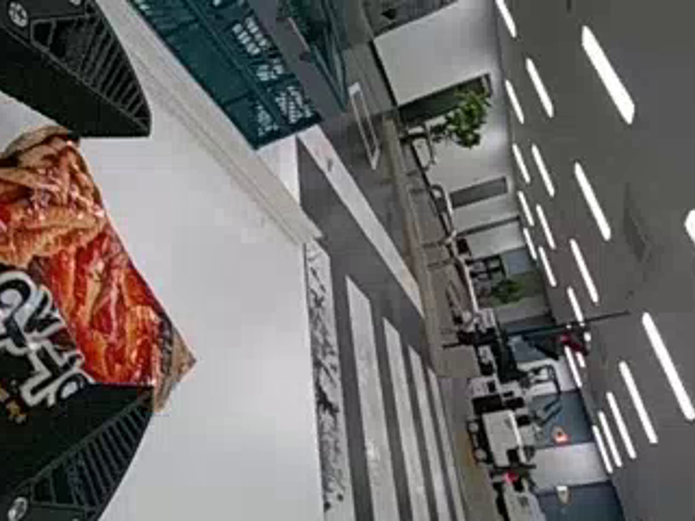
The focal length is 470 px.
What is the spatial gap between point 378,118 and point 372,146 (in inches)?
71.56

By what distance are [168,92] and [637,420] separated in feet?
30.78

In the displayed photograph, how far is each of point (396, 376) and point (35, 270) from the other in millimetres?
4256

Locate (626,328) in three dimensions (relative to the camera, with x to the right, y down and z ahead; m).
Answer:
(4.029, 0.990, 6.982)

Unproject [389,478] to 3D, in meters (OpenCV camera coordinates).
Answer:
(0.293, 1.537, 3.333)

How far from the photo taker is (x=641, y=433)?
7.91 meters

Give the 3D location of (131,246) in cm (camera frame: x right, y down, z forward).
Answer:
(-19.0, -1.3, 40.5)

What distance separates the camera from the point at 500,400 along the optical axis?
28.392 feet

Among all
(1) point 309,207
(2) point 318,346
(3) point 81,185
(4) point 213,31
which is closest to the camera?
(3) point 81,185

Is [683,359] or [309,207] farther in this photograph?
[683,359]

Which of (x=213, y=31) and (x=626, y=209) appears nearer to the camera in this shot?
(x=213, y=31)

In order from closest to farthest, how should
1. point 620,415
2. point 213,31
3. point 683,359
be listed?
1. point 213,31
2. point 683,359
3. point 620,415

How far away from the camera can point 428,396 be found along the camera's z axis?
5575 mm

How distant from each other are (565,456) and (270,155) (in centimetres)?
1503.4

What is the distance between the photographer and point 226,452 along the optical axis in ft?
1.48

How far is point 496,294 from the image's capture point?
528.25 inches

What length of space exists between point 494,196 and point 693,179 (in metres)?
8.57

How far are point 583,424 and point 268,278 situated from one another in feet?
49.33

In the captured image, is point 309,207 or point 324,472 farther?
point 309,207

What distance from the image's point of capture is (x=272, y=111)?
2.063 ft

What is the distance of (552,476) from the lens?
13215 millimetres

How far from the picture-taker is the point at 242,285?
572mm

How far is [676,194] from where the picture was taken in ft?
13.82
